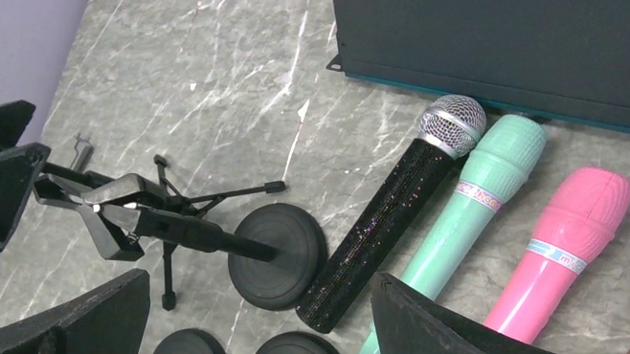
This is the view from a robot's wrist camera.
Suppose the black microphone at x=397, y=211 is pushed on its left side, camera view. Does it slide toward the pink microphone at x=565, y=249? Yes.
If the pink microphone at x=565, y=249 were turned to face the black microphone at x=397, y=211, would it be facing to the left or right in the photo? Left.
